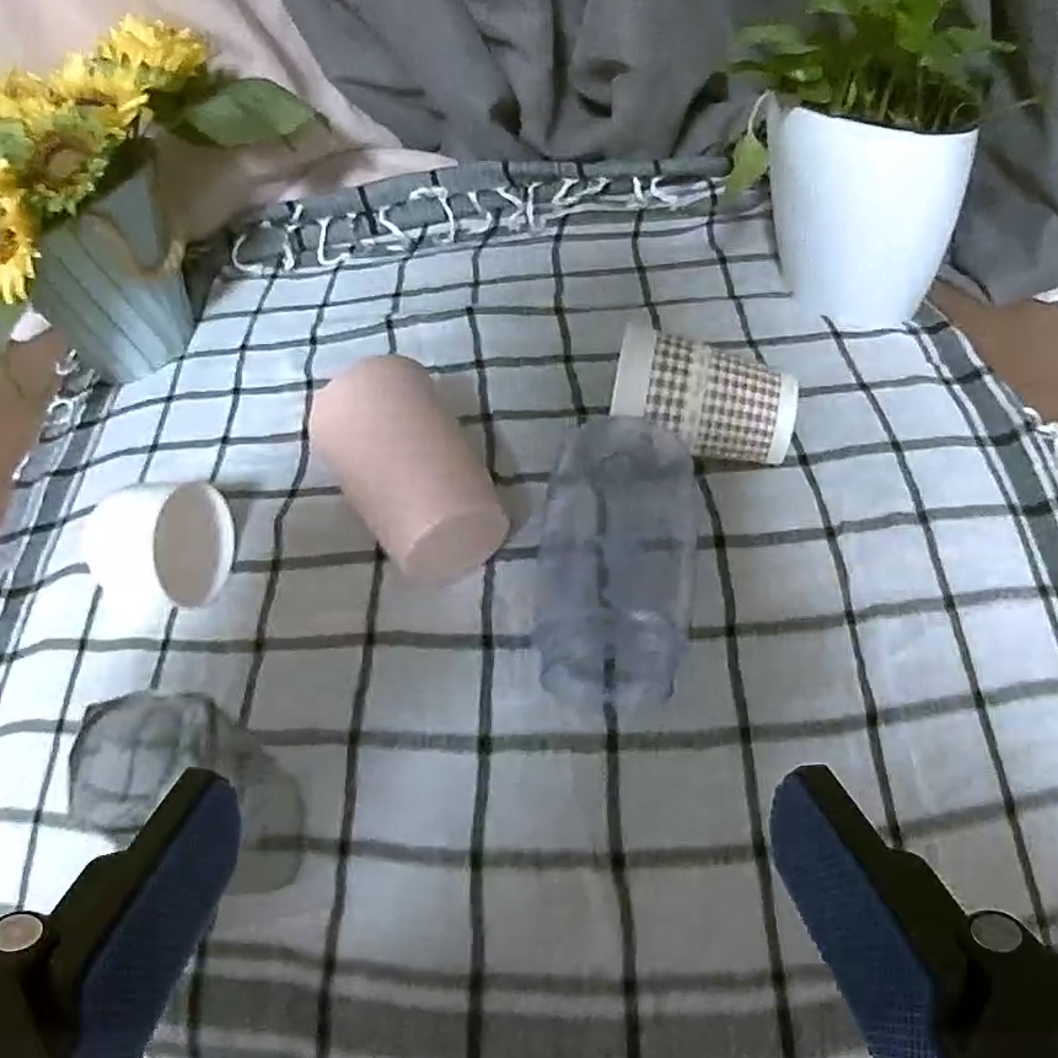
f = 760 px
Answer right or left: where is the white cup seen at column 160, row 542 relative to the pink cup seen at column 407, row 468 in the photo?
left
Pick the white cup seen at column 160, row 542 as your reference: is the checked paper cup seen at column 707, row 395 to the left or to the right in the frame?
right
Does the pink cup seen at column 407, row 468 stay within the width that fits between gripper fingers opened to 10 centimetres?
Yes
